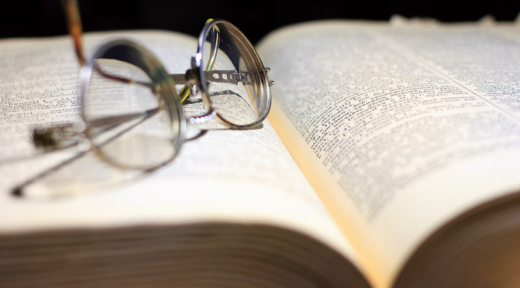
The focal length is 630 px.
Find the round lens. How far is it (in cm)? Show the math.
Location: (131, 107)
Opposite edges: (108, 43), (151, 168)
Span in pixels = √((151 - 108)² + (168 - 43)²) = 132 px
Actual span ≈ 4.6 cm
Depth = focal length · actual span / span in pixels = 630 · 4.6 / 132 = 22.0 cm
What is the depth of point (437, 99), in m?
0.24
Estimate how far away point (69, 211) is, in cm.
18.2
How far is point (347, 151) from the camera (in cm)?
22.6
